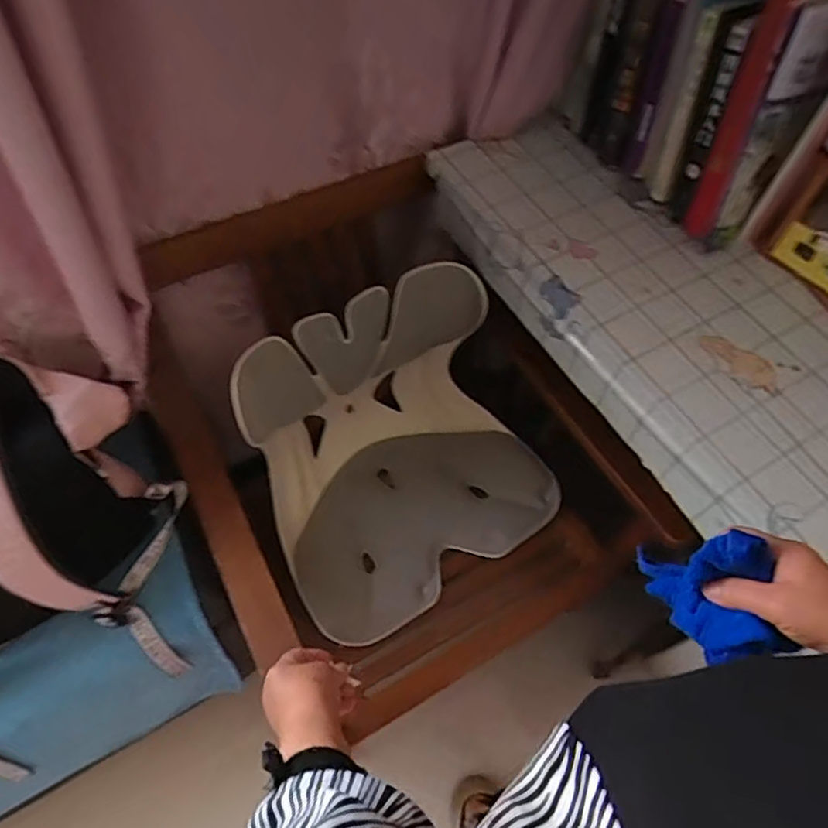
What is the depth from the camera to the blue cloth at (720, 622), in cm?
42.7
